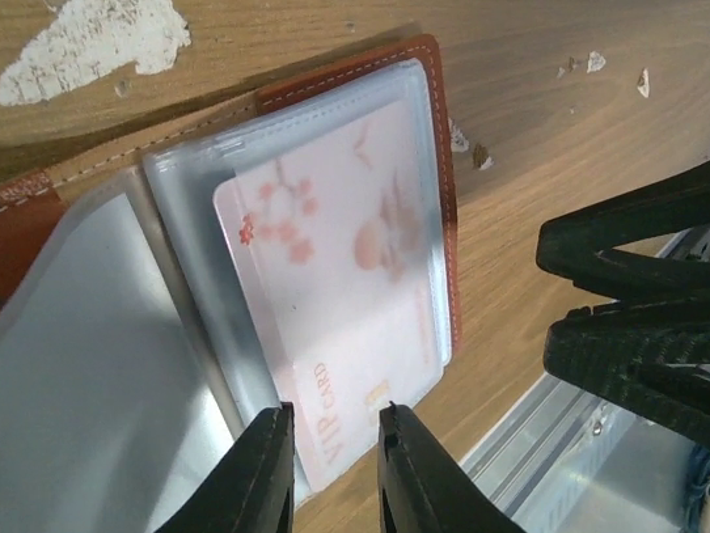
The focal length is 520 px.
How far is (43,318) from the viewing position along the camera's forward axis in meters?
0.08

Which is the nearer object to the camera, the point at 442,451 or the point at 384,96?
the point at 442,451

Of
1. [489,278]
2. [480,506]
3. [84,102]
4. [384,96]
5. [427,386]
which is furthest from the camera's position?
[489,278]

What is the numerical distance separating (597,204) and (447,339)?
5.9 cm

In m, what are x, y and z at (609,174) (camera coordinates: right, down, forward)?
(0.127, -0.046, 0.260)

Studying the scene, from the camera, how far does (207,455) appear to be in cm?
11.3

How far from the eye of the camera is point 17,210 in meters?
0.08

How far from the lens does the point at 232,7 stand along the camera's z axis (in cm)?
9.6

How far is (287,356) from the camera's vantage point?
0.11 metres

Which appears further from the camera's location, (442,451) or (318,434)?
(318,434)

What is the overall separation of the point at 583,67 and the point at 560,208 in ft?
0.19

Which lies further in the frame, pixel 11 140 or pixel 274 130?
pixel 274 130

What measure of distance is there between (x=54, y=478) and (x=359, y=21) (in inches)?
4.51

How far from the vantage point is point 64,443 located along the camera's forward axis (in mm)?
89

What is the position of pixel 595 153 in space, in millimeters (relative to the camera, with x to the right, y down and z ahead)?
(111, -52, 240)

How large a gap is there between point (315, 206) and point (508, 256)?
117mm

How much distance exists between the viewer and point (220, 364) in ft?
0.35

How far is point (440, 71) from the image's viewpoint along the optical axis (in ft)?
0.44

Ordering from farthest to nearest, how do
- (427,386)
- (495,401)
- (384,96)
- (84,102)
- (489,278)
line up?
(495,401) → (489,278) → (427,386) → (384,96) → (84,102)

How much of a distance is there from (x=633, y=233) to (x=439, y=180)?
49 millimetres

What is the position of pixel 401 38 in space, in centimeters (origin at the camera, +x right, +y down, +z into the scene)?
(1.2, -5.9, 13.1)

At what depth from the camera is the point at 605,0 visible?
21.2 centimetres

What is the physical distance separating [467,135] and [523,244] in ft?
0.21
